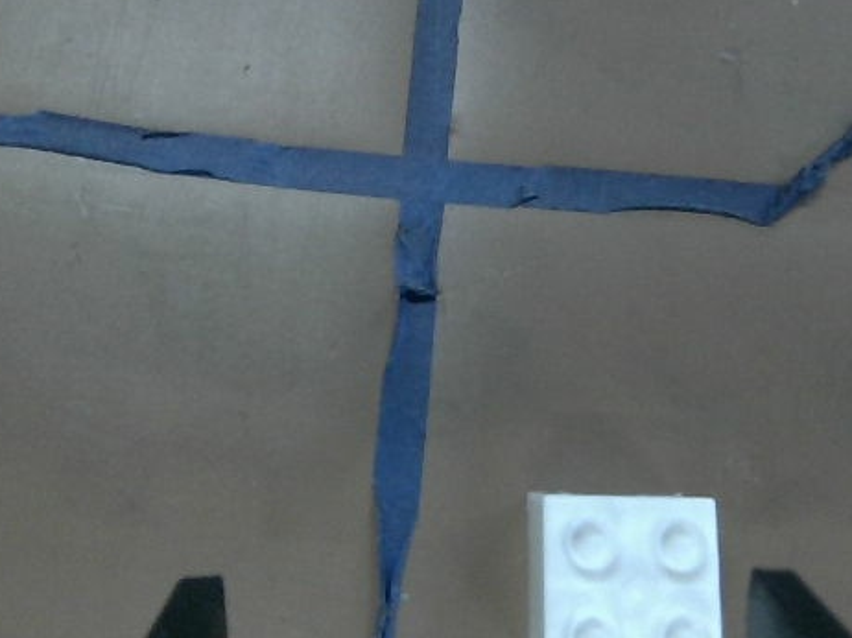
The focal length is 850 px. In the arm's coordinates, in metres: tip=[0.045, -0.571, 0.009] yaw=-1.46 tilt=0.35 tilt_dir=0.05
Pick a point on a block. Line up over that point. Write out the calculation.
Block: at (626, 600)
Spot straight below the gripper: (477, 593)
Offset right in the image: about 0.026 m
Offset up in the image: about 0.000 m
Image right, in the arm's axes = (cos(yaw), sin(yaw)) = (cos(-1.46), sin(-1.46)) = (0.111, -0.994)
Image up, in the arm's axes = (-sin(yaw), cos(yaw)) = (0.994, 0.111)
Move = offset right * image right + offset up * image up = 0.026 * (0.111, -0.994) + 0.000 * (0.994, 0.111) = (0.003, -0.026) m
New position = tip + move = (0.045, -0.571) + (0.003, -0.026) = (0.048, -0.597) m
Length of the move = sqrt(0.003^2 + (-0.026)^2) = 0.026 m
Lined up already (within 0.02 m)? 0.026 >= 0.02, so no
